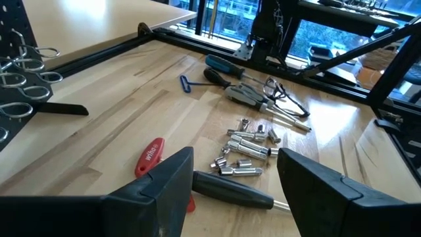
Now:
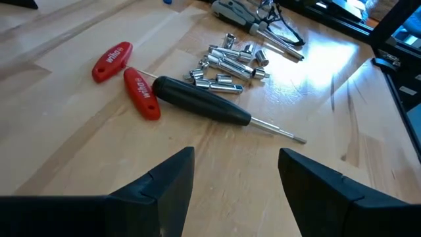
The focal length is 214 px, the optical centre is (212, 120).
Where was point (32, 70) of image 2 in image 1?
[87, 173]
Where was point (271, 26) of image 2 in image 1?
[277, 100]
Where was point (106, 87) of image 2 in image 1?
hidden
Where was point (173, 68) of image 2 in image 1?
[199, 157]
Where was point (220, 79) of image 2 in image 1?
[241, 164]
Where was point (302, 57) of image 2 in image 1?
[310, 129]
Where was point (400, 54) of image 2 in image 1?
[400, 112]
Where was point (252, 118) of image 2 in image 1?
[275, 202]
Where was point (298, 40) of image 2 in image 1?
[303, 112]
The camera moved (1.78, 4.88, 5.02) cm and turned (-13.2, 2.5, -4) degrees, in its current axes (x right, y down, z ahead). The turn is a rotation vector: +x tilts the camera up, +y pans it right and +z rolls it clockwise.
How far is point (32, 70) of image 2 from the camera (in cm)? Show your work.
Match in image 1: (87, 173)
Lens distortion: small
With the camera's turn undone = (87, 173) rotated by (13.2, -2.5, 4) degrees = (76, 114)
Shift in x = 76 - 32 = 44 px
Pixels from centre = 76 - 212 = -136 px
Depth = (focal length * move right - pixels from centre * move ahead) / shift = (214 * 1.78 - (-136) * 5.02) / 44 = (380.92 - (-682.72)) / 44 = 1063.64 / 44 = 24.2 cm
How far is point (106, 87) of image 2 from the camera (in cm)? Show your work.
Match in image 1: hidden, so can't triangulate
Estimated depth ≈ 24.6 cm
